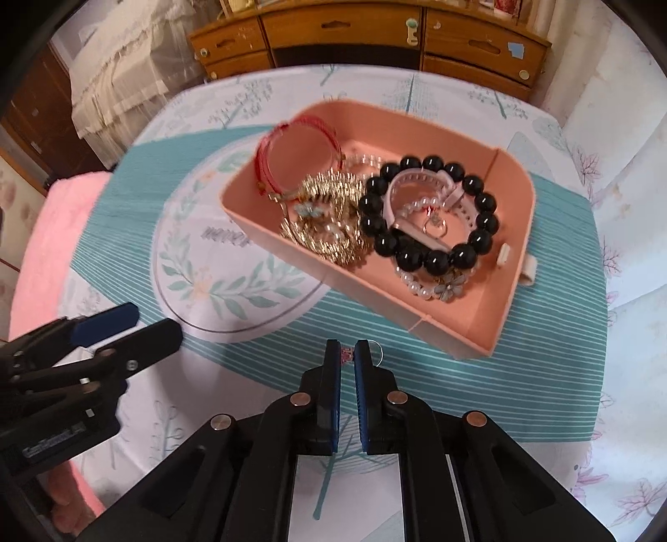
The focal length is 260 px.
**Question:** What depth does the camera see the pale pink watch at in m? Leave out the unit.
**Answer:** 0.178

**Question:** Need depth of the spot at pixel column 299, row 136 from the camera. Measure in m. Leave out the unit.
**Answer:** 0.186

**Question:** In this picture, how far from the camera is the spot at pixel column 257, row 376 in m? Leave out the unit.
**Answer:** 0.170

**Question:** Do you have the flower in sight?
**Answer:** Yes.

